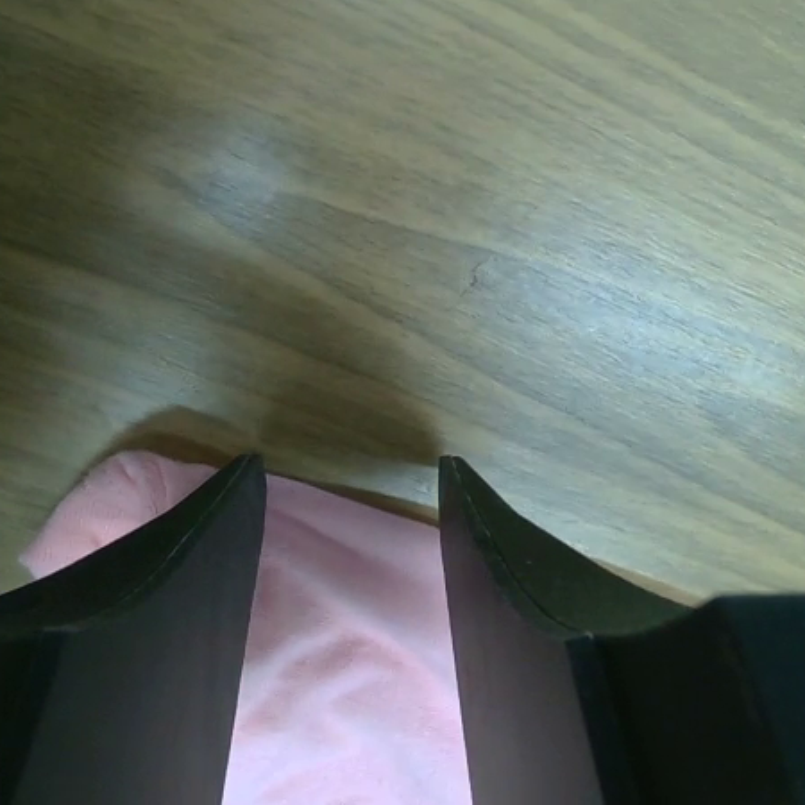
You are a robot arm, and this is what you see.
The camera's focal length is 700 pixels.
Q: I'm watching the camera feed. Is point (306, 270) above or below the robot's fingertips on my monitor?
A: Above.
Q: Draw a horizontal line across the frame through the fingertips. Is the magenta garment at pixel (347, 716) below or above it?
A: Below.
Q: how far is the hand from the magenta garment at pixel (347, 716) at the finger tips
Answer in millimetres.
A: 68 mm.
